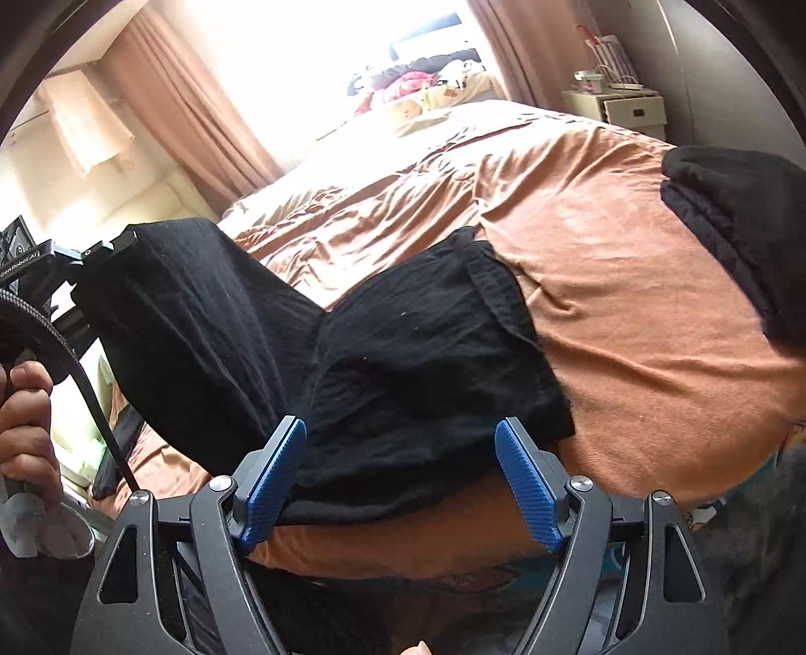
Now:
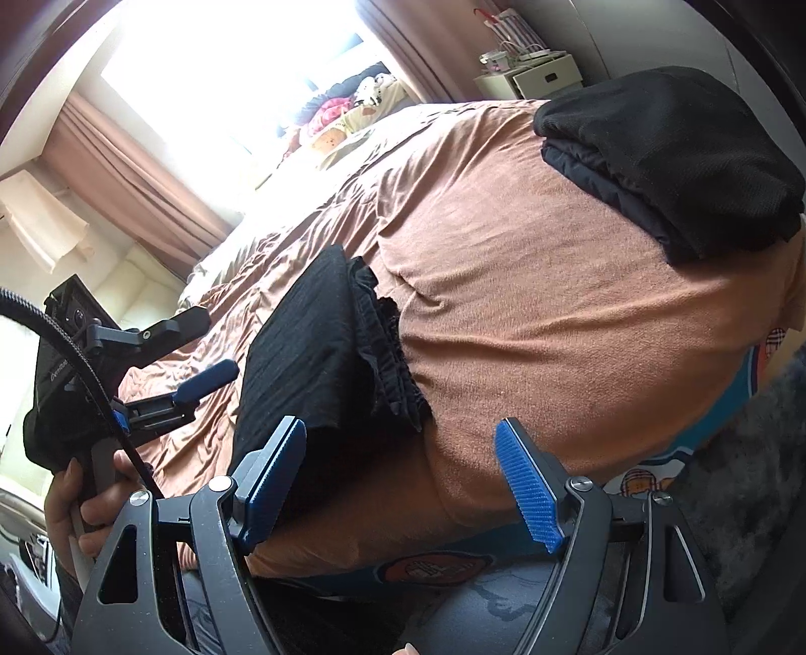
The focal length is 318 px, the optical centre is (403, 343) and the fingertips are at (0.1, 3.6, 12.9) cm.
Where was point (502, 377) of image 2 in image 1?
[640, 400]
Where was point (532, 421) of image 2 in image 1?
[664, 448]
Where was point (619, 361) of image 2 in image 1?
[729, 409]
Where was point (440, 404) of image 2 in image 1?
[576, 415]
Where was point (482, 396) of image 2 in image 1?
[620, 416]
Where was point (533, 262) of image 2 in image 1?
[660, 295]
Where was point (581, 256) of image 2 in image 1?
[701, 304]
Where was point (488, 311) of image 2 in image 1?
[621, 331]
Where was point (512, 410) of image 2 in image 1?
[648, 435]
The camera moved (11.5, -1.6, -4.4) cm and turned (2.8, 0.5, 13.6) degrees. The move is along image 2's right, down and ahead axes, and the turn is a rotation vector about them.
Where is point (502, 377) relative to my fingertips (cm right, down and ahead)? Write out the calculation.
Same point in image 1: (640, 400)
Lens distortion: too large to triangulate
Depth by eye ~ 24.4 cm
Right of the camera ~ 7.9 cm
Down from the camera ~ 2.6 cm
From the fingertips = (right, down, depth) - fingertips = (7.9, 2.6, 24.4) - (0.1, 3.6, 12.9) = (7.8, -1.0, 11.5) cm
Would the fingertips close on that exact spot? no
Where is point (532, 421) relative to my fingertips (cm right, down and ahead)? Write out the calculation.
Same point in image 1: (664, 448)
Lens distortion: too large to triangulate
Depth by eye ~ 20.6 cm
Right of the camera ~ 9.1 cm
Down from the camera ~ 5.5 cm
From the fingertips = (right, down, depth) - fingertips = (9.1, 5.5, 20.6) - (0.1, 3.6, 12.9) = (9.0, 1.9, 7.7) cm
Would the fingertips close on that exact spot? no
